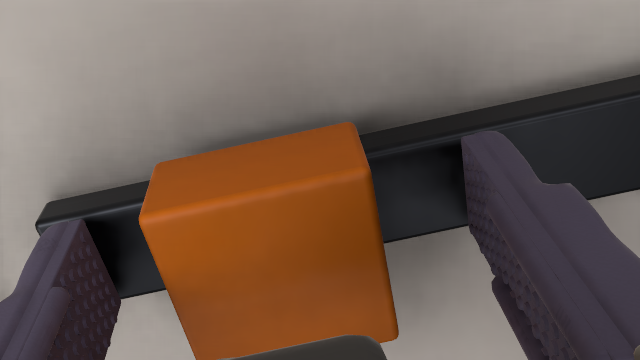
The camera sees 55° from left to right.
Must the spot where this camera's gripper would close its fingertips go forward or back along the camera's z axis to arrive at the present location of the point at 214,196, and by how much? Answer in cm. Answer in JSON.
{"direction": "back", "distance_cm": 3.0}

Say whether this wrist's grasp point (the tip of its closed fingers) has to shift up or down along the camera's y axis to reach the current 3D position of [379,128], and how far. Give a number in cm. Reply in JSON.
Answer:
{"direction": "up", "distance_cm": 2.5}

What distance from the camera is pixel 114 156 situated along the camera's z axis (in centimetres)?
16.1

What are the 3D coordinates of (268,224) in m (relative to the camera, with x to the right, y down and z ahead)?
(-0.011, 0.009, 0.130)

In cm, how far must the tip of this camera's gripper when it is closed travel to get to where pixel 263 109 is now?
3.0

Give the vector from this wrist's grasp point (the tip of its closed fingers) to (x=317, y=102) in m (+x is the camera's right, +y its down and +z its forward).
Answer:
(0.009, -0.031, 0.001)

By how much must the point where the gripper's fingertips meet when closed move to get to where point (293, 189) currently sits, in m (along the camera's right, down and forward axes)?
(0.004, -0.009, -0.031)

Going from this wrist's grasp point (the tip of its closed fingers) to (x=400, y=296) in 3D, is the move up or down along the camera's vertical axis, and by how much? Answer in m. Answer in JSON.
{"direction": "down", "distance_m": 0.026}

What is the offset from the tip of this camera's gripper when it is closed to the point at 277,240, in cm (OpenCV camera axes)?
(0.0, 0.2, -2.6)

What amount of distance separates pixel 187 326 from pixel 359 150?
5.7cm

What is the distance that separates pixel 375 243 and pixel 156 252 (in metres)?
0.047

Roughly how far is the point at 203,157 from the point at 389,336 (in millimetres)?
62

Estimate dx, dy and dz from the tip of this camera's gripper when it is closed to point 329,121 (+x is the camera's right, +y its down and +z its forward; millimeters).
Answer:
(12, -26, 4)

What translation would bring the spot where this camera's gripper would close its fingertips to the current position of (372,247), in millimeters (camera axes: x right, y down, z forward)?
(21, 4, -23)

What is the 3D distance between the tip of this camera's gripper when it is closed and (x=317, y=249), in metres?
0.026

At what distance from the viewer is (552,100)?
0.157 meters

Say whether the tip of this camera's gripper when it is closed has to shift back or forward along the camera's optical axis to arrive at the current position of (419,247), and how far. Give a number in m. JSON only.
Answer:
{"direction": "forward", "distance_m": 0.027}

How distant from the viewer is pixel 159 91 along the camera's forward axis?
6.05 inches

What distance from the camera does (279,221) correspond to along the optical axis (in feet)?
0.425

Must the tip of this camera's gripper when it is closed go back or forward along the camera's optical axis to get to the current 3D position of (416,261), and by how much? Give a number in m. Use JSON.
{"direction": "forward", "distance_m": 0.030}
